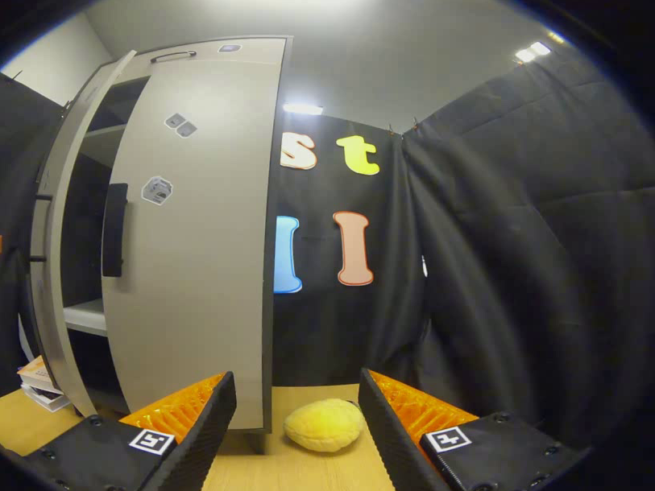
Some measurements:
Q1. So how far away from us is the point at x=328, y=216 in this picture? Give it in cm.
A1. I'd estimate 93.3 cm.

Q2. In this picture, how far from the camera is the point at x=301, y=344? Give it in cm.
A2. Around 82.2 cm.

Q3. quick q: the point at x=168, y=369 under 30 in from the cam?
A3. yes

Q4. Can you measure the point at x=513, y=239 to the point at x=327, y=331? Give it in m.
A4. I'd say 0.720 m.

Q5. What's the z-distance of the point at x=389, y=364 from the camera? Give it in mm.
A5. Estimated at 900 mm.

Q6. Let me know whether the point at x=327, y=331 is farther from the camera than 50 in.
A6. no

